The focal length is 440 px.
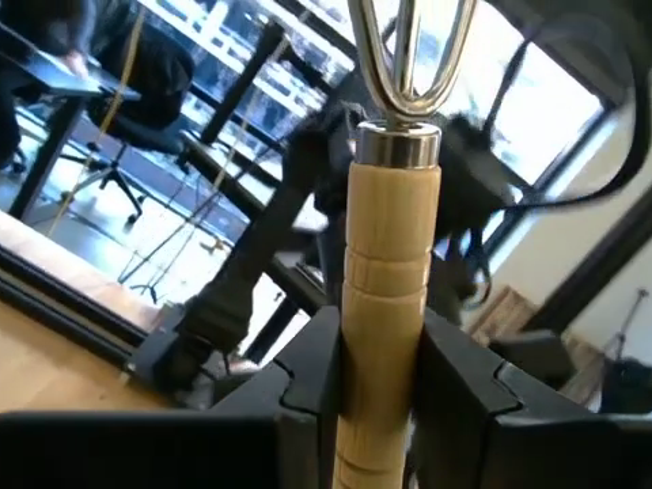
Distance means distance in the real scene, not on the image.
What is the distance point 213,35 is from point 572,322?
9.317 feet

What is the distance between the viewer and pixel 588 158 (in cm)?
316.7

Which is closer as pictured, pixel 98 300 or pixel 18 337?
pixel 18 337

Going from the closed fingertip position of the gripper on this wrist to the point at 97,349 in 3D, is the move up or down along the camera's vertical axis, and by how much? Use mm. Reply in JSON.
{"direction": "down", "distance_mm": 122}

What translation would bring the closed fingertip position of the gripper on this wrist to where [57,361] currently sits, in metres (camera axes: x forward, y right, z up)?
(0.435, -0.345, -0.126)

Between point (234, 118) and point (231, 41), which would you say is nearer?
point (234, 118)

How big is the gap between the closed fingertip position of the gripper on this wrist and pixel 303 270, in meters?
1.03

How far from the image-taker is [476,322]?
3628 millimetres

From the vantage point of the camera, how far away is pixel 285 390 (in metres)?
0.06

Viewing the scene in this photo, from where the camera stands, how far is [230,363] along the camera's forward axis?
61.8 centimetres

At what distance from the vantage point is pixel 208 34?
2.79 metres

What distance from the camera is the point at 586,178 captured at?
3.17m

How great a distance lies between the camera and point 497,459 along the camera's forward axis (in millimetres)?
61

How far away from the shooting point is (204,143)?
1.34 metres

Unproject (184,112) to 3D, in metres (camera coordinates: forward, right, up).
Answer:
(2.862, -0.920, 0.858)

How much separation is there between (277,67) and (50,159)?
1430 millimetres

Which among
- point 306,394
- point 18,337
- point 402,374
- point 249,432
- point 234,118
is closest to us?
point 249,432

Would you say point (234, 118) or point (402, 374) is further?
point (234, 118)

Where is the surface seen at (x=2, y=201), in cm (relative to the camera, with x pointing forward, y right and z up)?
(235.9, -173.8, 22.9)

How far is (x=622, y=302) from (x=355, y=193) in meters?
3.66

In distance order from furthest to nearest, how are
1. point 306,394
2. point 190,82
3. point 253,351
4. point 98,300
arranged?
point 190,82 > point 253,351 > point 98,300 > point 306,394

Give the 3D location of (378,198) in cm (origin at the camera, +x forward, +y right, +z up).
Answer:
(8.4, 1.0, 0.9)

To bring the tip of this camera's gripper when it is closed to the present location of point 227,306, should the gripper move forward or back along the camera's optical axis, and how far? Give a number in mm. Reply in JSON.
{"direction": "forward", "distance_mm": 483}

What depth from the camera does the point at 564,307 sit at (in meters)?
0.56

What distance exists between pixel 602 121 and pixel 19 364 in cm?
371.7

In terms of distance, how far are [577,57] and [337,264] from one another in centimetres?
357.8

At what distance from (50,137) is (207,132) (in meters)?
1.20
